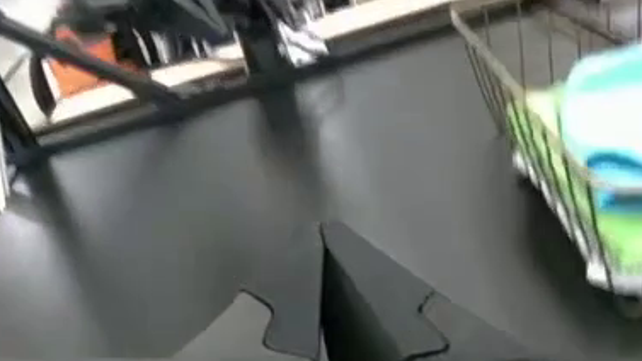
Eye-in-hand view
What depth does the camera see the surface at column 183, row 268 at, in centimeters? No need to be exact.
49
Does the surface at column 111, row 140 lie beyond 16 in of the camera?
Yes.
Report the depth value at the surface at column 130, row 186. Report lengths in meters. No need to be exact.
0.62
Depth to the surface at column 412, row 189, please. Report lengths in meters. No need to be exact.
0.51
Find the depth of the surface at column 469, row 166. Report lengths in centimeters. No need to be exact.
52
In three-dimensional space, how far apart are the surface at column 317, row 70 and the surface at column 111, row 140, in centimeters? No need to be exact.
30
